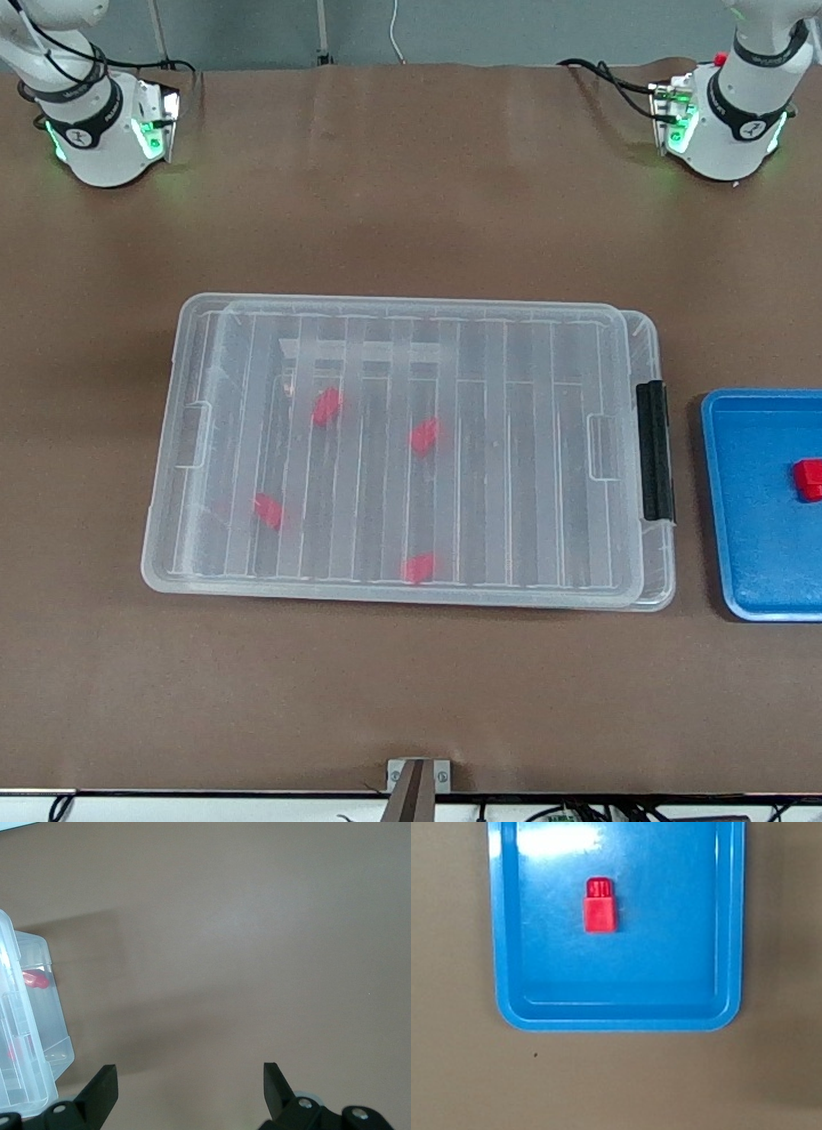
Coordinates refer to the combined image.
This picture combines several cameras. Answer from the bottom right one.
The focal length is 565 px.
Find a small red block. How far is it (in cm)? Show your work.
Pixel: (602, 903)
Opposite edges: (601, 877), (601, 933)
Span in the image = 933 − 877 = 56 px
Real span ≈ 5.9 cm
Distance = focal length × real span ÷ span in the image = 565 × 5.9 ÷ 56 = 59.5 cm
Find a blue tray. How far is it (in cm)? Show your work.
Pixel: (538, 962)
Opposite edges: (490, 870), (744, 870)
Span in the image = 744 − 490 = 254 px
Real span ≈ 26.4 cm
Distance = focal length × real span ÷ span in the image = 565 × 26.4 ÷ 254 = 58.7 cm
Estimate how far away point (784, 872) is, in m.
0.616
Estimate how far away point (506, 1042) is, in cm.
64.7
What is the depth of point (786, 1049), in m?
0.652
